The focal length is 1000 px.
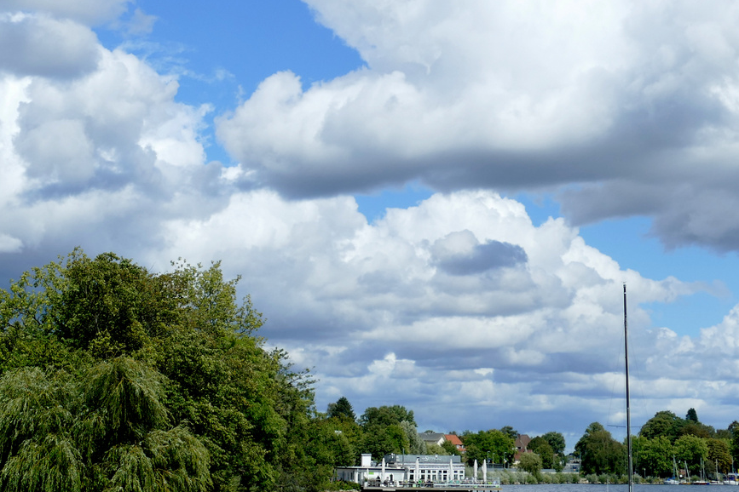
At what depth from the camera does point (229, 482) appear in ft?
240

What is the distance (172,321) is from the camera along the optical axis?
3013 inches

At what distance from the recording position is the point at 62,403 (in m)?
54.7

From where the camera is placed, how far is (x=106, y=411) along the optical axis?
54.3 metres

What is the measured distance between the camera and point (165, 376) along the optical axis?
62.6m

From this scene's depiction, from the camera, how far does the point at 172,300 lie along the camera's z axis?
253 feet

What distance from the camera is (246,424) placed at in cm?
7157

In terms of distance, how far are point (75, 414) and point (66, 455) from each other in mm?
3329

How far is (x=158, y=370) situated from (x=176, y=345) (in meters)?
2.02

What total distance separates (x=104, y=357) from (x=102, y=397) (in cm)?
1491

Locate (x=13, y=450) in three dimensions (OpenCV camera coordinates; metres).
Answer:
(-19.11, 11.00, 52.55)

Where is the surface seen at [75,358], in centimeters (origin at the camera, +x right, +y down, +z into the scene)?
(-1971, 757, 6581)

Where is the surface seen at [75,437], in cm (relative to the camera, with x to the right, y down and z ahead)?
(-1597, 1043, 5337)

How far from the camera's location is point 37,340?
70.2 metres

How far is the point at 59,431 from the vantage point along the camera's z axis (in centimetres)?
5275
